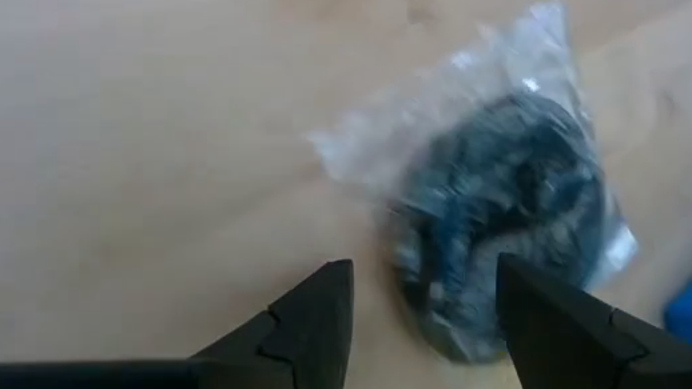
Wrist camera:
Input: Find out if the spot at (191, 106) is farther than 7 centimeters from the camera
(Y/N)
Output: Y.
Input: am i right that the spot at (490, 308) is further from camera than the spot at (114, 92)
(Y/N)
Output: Y.
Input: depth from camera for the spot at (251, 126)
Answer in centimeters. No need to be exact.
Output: 10 centimeters.
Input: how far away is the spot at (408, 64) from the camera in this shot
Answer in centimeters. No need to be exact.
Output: 13 centimeters.
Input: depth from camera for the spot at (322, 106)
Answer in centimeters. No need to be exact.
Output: 11 centimeters.
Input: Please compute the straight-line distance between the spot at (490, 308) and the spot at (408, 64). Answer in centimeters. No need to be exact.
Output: 8 centimeters.
